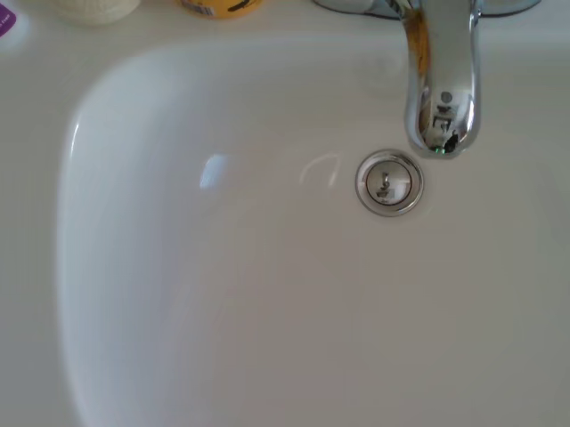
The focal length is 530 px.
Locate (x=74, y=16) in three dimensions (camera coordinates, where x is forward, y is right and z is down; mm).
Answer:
(601, -243, -223)

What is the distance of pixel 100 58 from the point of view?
2.004ft

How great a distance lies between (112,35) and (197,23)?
9.8 centimetres

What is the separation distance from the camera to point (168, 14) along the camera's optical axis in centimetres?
61.3

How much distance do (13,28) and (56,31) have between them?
0.049 m

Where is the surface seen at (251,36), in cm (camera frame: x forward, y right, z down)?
(63.1, -4.8, -21.1)

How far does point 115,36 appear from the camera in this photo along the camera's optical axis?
616mm

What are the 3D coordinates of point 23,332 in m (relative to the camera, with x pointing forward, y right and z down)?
(0.579, -0.289, 0.125)

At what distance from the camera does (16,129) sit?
1.985ft

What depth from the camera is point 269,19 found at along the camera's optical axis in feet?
1.997

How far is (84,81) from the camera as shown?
2.007 ft

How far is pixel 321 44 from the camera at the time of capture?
634 millimetres

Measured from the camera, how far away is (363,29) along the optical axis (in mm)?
625

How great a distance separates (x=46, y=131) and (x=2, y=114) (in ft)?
0.177

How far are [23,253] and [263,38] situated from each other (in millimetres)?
364

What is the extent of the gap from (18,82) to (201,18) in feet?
0.722

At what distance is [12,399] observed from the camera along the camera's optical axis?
0.566 m

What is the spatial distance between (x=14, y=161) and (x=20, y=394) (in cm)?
25.3
